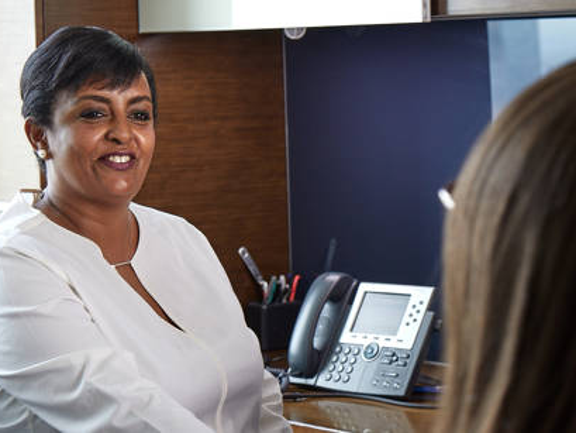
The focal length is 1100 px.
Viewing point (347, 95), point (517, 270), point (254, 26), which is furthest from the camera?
point (347, 95)

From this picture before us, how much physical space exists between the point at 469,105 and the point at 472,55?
0.11m

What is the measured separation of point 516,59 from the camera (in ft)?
7.76

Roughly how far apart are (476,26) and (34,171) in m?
1.02

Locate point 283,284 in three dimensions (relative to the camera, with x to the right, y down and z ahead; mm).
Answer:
(-11, 163, 2661)

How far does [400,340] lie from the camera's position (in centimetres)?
218

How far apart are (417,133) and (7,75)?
950 millimetres

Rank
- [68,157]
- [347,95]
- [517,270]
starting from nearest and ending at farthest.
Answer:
[517,270]
[68,157]
[347,95]

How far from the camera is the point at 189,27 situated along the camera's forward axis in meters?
2.41

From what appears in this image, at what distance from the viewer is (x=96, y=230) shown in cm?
181

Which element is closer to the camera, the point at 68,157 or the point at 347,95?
the point at 68,157

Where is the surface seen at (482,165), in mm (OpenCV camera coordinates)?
(113, -30, 652)

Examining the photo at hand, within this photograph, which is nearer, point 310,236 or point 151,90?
point 151,90

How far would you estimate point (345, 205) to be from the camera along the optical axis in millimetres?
2680

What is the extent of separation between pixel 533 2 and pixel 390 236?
0.89 meters

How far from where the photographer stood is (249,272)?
2.68m

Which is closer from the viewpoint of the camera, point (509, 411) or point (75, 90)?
point (509, 411)

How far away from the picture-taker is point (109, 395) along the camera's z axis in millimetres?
1484

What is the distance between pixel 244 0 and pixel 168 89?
348mm

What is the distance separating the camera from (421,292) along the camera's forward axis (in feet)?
7.29

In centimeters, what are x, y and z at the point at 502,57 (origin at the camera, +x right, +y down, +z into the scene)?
(46, -34, 240)

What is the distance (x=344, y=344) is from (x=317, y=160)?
0.62 metres

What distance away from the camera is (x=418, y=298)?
222 cm
